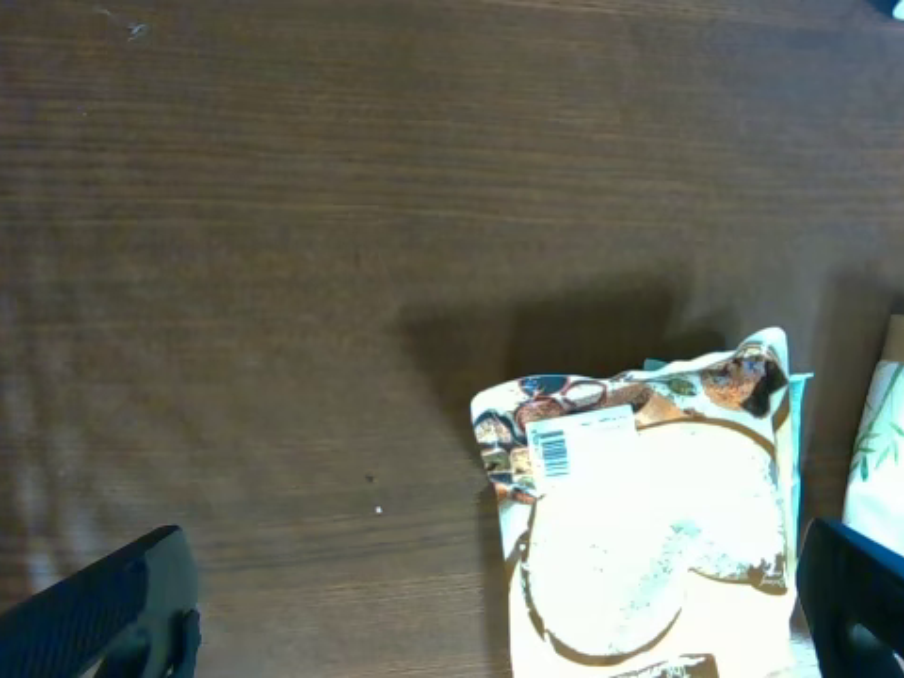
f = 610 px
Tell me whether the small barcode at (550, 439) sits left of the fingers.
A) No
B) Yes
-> A
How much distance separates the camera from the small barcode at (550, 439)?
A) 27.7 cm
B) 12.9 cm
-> A
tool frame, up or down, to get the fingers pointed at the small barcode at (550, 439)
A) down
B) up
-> A
